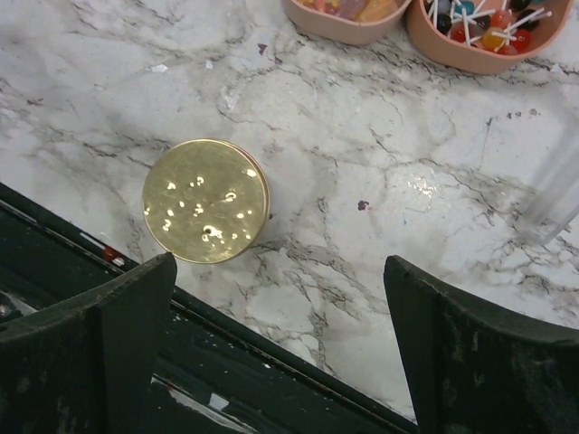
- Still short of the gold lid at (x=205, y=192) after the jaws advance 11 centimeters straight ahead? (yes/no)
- No.
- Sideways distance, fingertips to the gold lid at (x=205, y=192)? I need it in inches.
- 2.0 inches left.
